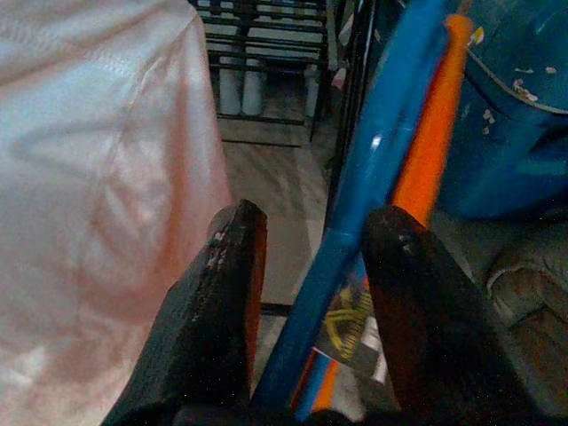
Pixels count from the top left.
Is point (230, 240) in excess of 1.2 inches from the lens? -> yes
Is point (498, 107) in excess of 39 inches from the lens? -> no
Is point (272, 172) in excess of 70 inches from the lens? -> no
